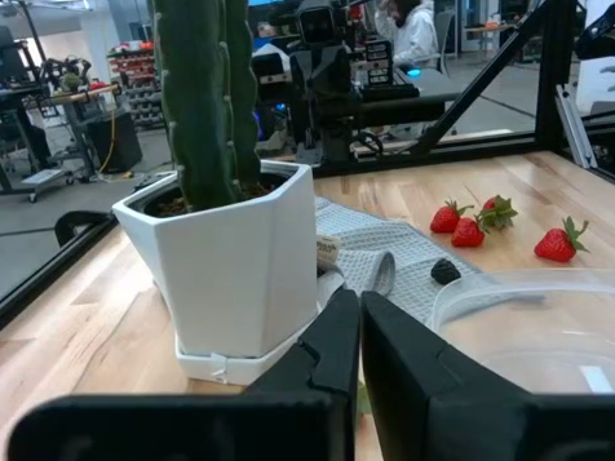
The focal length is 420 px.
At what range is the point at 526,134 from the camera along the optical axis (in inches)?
29.85

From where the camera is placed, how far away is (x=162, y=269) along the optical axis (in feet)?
0.940

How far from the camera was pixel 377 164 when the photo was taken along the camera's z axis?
0.760 meters

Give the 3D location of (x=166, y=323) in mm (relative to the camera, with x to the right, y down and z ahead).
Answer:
(-142, 94, 424)

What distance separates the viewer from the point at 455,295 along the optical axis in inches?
14.31

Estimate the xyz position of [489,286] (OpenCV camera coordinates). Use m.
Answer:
(0.164, 0.050, 0.372)

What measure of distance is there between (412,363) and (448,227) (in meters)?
0.461

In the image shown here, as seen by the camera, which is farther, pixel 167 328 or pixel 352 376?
pixel 167 328

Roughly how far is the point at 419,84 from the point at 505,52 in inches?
18.40

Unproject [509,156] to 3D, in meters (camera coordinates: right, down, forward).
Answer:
(0.354, -0.129, 0.721)

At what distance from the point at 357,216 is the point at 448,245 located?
0.478ft

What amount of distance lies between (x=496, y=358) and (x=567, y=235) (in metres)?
0.197

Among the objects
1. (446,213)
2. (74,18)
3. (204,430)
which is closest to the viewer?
(204,430)

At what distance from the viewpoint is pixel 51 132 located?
4263 millimetres

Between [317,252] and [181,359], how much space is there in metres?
0.137

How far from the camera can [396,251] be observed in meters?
0.470

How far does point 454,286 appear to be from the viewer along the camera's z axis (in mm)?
374

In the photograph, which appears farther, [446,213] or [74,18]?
[74,18]

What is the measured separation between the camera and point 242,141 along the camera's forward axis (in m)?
0.315

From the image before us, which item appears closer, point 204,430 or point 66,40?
point 204,430

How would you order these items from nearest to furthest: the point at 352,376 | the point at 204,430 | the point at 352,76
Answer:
the point at 204,430 → the point at 352,376 → the point at 352,76

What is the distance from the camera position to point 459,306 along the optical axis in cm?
35.0

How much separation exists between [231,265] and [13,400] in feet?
0.777
